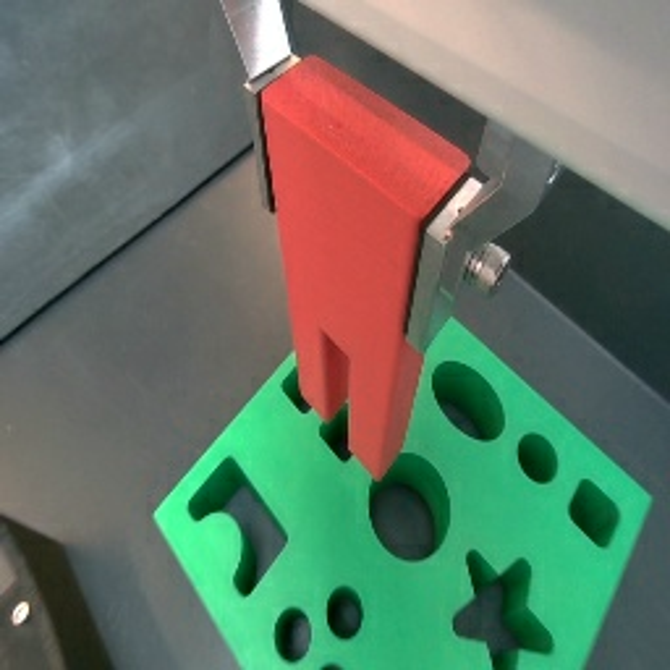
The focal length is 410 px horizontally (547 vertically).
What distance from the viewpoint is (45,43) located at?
390 mm

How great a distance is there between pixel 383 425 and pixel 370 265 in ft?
0.229

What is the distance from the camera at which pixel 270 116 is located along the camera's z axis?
129 millimetres

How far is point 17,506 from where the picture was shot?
320 millimetres

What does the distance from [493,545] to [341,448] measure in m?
0.125

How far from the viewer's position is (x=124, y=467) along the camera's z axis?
0.331 meters

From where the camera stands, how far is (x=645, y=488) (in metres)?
0.312

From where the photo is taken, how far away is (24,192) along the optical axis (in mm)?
387

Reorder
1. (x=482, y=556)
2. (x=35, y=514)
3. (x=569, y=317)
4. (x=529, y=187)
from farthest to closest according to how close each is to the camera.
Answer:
(x=569, y=317) → (x=35, y=514) → (x=482, y=556) → (x=529, y=187)

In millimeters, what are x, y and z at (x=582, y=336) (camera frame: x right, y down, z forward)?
(232, 1, 369)

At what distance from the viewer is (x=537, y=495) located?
0.263 m

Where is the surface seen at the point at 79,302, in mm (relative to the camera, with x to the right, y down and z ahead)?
(-246, -24, 402)

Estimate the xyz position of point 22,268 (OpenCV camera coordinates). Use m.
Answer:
(-0.293, -0.048, 0.388)

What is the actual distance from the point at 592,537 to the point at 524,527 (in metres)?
0.064

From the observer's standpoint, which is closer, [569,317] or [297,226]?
[297,226]

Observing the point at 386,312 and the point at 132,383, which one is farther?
the point at 132,383

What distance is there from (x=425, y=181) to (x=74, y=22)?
44.9 centimetres

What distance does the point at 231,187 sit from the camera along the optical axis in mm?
464

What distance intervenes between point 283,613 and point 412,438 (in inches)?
4.63

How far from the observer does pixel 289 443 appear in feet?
0.930

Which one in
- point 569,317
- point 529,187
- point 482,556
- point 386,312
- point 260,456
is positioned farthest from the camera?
point 569,317

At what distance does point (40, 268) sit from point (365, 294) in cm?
39.2

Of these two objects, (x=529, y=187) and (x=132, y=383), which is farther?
(x=132, y=383)
